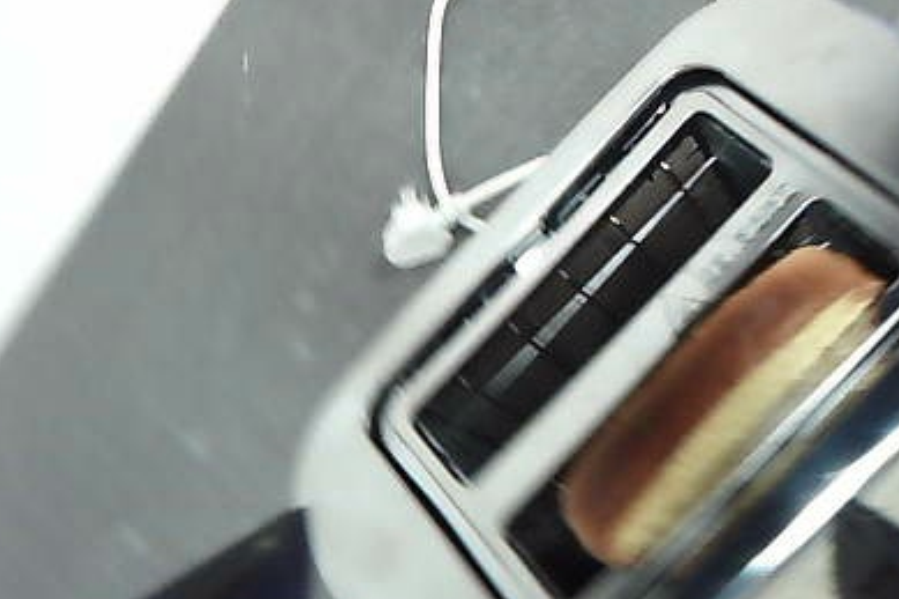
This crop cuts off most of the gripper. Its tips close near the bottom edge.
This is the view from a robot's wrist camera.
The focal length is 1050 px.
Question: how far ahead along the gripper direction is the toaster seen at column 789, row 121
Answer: About 0.219 m.

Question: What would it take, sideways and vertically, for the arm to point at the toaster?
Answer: Right by 0.066 m and up by 0.017 m.

